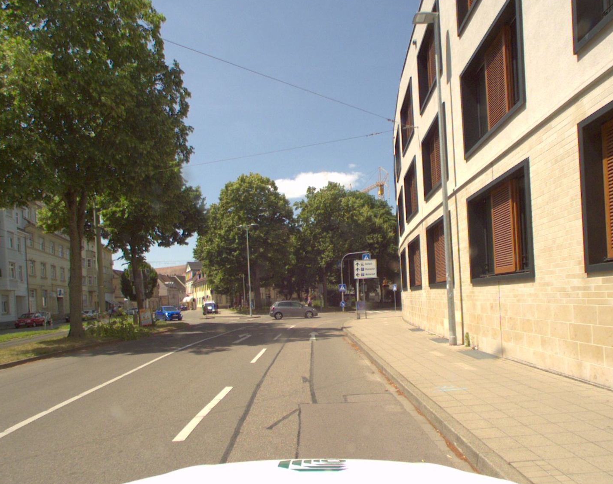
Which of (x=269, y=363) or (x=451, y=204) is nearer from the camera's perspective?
(x=269, y=363)

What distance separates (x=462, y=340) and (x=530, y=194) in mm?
4744

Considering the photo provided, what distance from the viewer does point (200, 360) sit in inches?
412

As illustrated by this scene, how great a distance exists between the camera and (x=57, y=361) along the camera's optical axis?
10630 millimetres

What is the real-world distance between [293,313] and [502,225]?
27.2 metres

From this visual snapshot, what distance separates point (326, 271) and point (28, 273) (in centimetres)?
3608

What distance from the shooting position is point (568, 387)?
5.36 m

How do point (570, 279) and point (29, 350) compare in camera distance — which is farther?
point (29, 350)

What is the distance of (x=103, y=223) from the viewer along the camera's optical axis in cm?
2388

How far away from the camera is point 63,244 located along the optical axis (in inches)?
2486

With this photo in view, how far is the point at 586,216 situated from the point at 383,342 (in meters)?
7.45

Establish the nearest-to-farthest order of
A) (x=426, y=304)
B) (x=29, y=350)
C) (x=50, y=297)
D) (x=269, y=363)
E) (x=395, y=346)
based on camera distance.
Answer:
(x=269, y=363) → (x=395, y=346) → (x=29, y=350) → (x=426, y=304) → (x=50, y=297)

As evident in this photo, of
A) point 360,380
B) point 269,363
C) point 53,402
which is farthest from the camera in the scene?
point 269,363

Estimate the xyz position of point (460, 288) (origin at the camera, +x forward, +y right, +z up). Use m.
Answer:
(11.08, 4.11, -1.25)

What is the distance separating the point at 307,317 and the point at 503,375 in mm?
28894

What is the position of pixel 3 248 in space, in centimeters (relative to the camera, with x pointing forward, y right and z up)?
(4250, -3063, -83)

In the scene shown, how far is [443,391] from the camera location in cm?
557

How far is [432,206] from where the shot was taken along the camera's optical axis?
14.0 metres

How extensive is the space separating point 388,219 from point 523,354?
64.7m

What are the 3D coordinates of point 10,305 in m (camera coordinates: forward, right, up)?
(44.67, -31.97, -6.90)

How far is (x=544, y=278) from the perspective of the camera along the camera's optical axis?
22.6 feet

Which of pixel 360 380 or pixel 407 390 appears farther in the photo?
pixel 360 380

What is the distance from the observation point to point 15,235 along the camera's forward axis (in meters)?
45.5
